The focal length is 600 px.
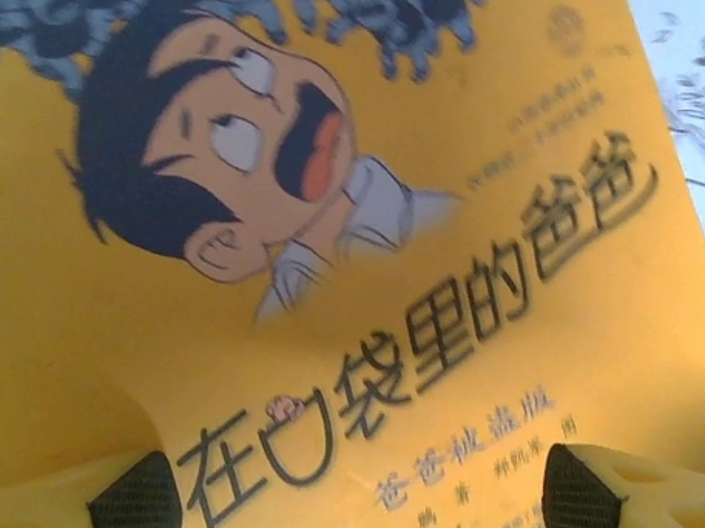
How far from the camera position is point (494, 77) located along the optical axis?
0.112 m

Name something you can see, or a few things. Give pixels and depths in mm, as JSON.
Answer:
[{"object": "yellow picture book", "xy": [307, 192], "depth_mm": 100}]

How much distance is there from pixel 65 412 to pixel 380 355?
0.171ft

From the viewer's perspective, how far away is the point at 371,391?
0.108 metres

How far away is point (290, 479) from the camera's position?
10.4 cm

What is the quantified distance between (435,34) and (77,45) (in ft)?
0.195

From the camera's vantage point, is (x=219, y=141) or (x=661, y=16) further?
(x=661, y=16)

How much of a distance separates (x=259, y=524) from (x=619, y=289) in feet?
0.283

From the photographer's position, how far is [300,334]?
0.335 feet

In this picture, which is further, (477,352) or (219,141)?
(477,352)

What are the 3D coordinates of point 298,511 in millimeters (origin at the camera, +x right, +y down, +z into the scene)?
(-9, 43, 105)

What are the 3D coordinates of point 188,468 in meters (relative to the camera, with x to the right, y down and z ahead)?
(-0.026, 0.033, 0.096)

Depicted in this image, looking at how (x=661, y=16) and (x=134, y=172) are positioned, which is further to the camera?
(x=661, y=16)

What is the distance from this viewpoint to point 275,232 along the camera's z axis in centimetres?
9.9

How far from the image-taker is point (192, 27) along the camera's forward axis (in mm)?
90

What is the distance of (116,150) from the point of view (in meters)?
0.088

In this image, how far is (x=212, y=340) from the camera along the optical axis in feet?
0.317

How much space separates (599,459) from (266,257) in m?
0.058
